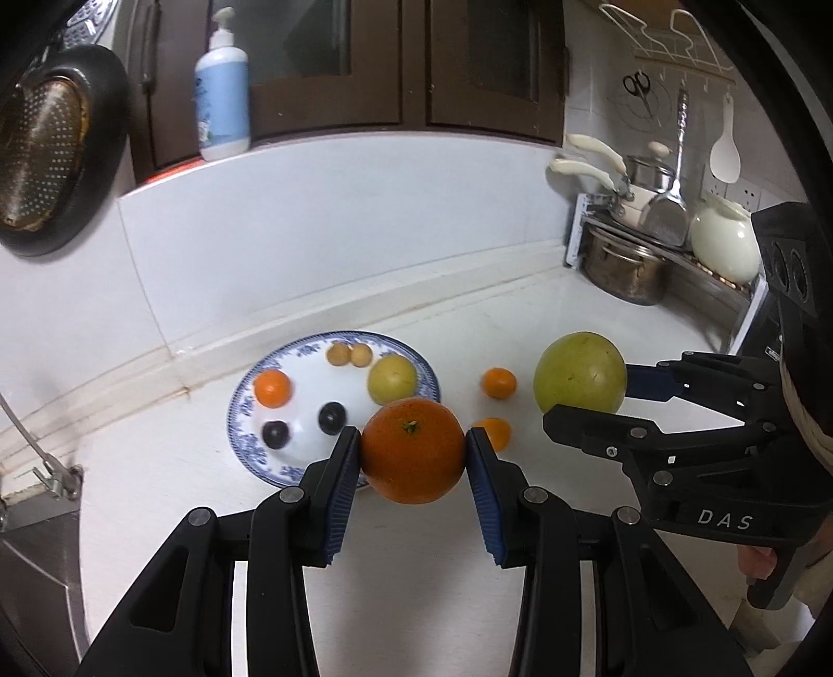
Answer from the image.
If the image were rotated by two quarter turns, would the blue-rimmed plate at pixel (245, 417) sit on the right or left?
right
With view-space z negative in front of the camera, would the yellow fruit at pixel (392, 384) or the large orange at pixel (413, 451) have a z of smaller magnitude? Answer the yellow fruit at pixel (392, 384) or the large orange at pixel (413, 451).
the large orange
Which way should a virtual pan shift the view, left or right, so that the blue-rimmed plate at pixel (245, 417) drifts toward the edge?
right
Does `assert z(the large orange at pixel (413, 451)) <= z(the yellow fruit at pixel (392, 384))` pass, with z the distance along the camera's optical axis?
yes
